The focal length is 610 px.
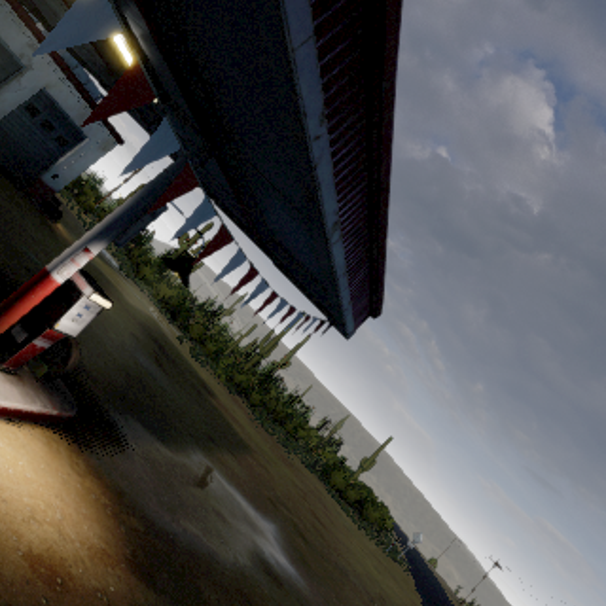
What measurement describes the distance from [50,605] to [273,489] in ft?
56.0

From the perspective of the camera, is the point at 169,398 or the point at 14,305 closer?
the point at 14,305

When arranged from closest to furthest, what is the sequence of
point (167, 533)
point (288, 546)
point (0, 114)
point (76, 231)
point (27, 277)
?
point (167, 533), point (27, 277), point (288, 546), point (0, 114), point (76, 231)

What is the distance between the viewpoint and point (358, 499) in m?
46.3

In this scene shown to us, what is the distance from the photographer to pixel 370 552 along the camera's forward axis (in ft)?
116

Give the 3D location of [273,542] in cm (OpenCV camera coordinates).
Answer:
(-68, 549, 1539)

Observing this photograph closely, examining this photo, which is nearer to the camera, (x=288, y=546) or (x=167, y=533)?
(x=167, y=533)

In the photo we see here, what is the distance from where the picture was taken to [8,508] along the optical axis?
633 cm

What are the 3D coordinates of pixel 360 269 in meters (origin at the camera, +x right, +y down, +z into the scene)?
(0.75, -0.48, 7.90)

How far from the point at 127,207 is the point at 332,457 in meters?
60.5

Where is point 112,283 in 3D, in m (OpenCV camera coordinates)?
(-8.77, -1.12, 28.39)

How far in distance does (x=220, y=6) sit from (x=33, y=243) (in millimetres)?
15508

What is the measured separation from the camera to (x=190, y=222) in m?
4.34

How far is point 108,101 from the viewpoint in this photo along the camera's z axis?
2.87 meters

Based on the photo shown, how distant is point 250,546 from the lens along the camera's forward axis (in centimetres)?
1325

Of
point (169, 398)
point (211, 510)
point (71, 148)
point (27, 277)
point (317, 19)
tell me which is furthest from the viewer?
point (71, 148)

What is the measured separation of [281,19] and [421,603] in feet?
128

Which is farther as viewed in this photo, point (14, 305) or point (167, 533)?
point (167, 533)

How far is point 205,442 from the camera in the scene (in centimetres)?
1771

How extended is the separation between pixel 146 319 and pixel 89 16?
90.9ft

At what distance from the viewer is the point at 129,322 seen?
2346 centimetres

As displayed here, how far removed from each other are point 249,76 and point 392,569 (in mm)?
38899

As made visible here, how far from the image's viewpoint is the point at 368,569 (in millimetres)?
28120
